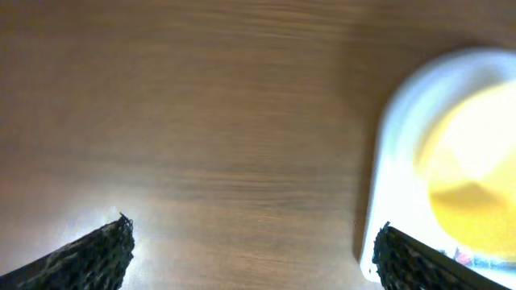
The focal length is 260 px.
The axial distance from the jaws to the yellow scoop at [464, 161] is 11.5 centimetres.
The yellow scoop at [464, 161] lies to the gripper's right.
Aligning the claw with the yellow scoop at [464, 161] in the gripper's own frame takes 17.0 centimetres to the right and 3.3 centimetres down.
